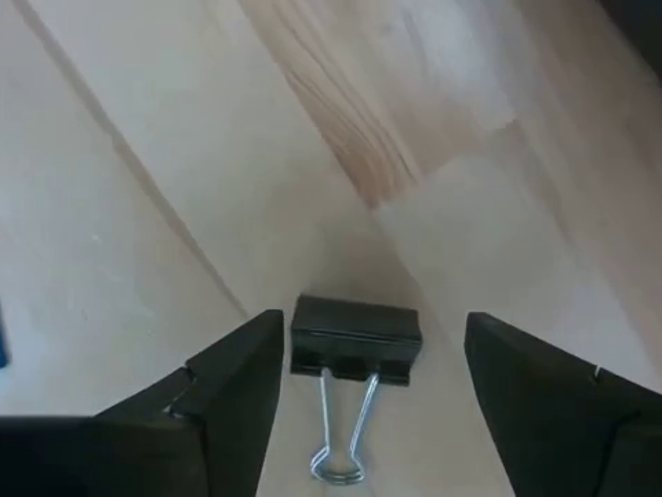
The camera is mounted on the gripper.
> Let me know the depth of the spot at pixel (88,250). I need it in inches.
Somewhere near 4.8 inches.
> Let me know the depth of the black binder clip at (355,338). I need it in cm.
Roughly 11.1 centimetres from the viewpoint.
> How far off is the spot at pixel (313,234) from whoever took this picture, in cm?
Looks like 11.9 centimetres.
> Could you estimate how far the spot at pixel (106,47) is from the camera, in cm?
Approximately 11.2 centimetres.
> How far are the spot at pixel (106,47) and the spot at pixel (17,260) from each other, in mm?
roughly 64 millimetres
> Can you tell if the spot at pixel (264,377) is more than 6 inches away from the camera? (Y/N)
N.
